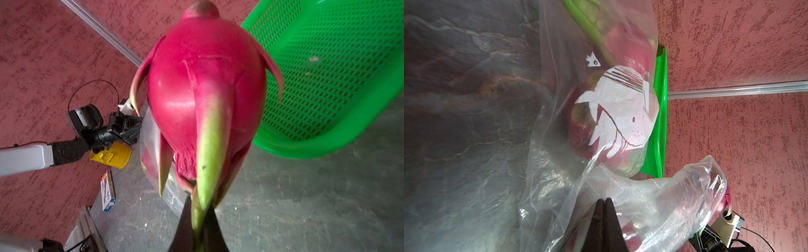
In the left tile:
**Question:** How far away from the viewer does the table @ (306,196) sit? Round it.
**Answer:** 20 cm

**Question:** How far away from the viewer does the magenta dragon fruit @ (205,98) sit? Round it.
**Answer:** 6 cm

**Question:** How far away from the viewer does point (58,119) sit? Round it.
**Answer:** 59 cm

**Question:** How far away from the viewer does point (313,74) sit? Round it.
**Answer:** 26 cm

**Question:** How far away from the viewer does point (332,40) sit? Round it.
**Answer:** 27 cm

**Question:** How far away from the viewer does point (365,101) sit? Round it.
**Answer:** 13 cm

